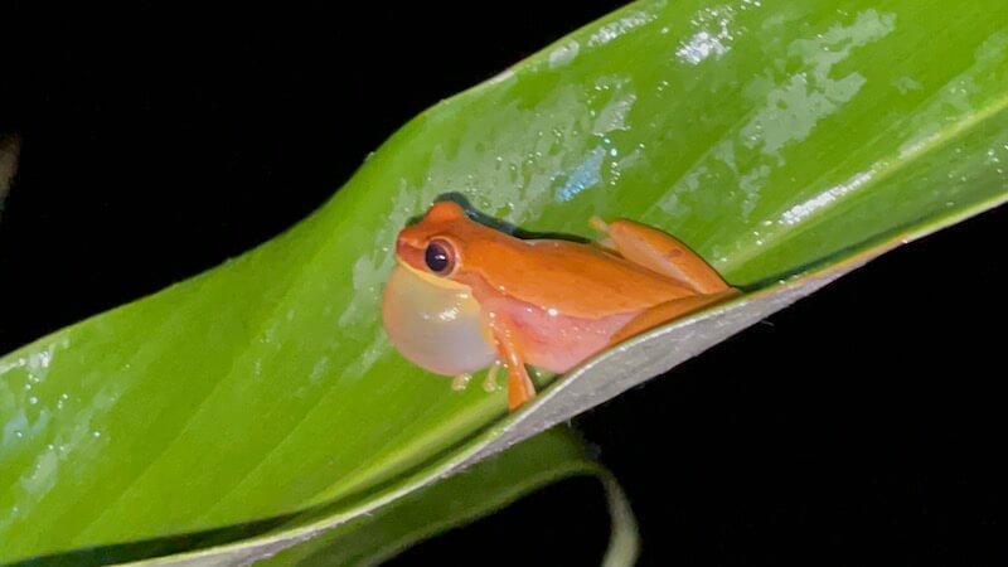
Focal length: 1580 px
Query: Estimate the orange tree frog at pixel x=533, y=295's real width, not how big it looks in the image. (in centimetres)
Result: 1 centimetre
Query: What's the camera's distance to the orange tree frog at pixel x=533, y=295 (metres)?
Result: 0.12 metres
